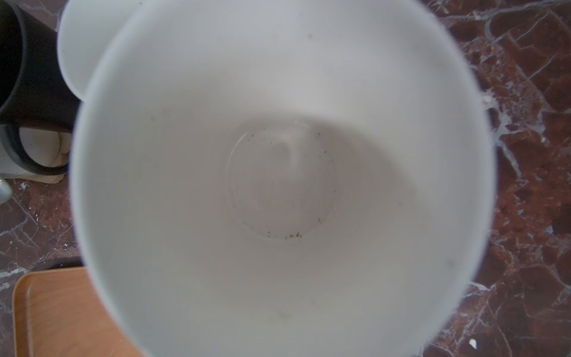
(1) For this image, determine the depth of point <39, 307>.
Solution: 0.271 metres
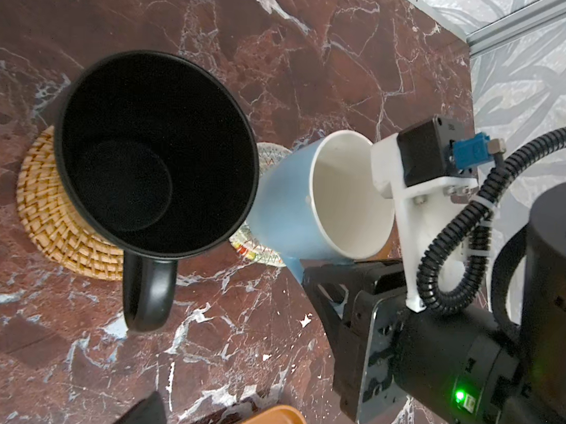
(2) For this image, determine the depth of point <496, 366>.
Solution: 0.137 metres
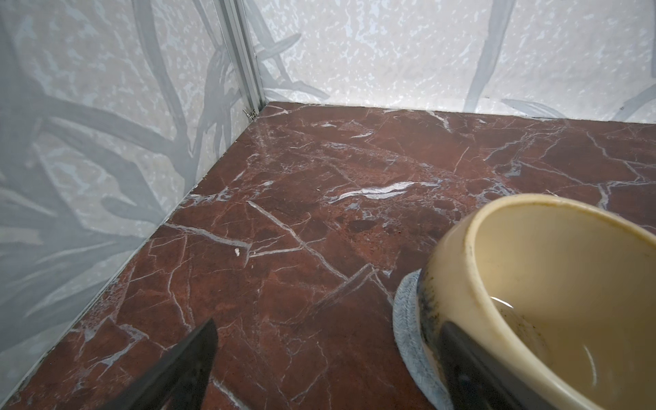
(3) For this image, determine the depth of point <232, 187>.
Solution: 0.280 metres
